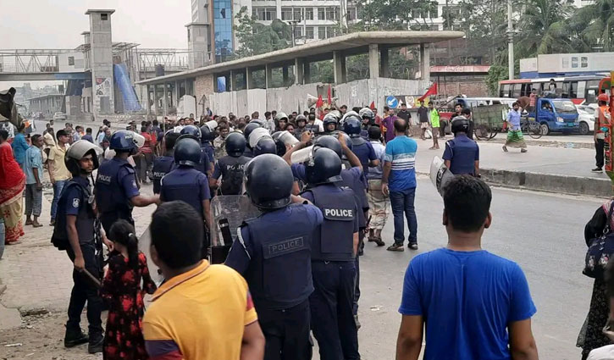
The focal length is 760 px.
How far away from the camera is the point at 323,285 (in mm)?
5031

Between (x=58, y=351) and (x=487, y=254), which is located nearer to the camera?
(x=487, y=254)

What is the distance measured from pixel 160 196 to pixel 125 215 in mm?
440

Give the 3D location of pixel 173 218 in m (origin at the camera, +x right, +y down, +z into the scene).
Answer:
(-0.52, 0.15, 2.92)

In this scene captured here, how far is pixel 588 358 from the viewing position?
101 inches

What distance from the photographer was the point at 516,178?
17.2 metres

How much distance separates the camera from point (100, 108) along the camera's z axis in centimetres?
7375

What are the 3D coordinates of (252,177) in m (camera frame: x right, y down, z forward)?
(-0.31, -0.01, 4.35)

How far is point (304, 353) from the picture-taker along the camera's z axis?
167 inches

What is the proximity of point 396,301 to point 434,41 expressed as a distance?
29.5 meters

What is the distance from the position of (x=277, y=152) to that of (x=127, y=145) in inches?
84.8

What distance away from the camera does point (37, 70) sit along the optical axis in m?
76.2

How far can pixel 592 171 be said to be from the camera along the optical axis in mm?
17109

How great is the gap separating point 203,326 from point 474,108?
30.9m

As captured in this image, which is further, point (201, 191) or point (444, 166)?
point (201, 191)

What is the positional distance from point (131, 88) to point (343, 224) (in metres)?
76.2

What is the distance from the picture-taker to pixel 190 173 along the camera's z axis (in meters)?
6.99

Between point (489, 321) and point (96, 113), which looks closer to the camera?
point (489, 321)

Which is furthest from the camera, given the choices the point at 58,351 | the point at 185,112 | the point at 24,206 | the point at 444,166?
the point at 185,112

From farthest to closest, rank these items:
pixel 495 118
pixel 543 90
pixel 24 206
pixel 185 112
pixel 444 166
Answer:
pixel 185 112 > pixel 543 90 > pixel 495 118 > pixel 24 206 > pixel 444 166

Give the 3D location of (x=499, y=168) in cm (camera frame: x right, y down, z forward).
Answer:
(493, -30, 1941)

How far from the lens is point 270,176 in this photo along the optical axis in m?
4.30

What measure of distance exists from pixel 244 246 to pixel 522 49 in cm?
5028
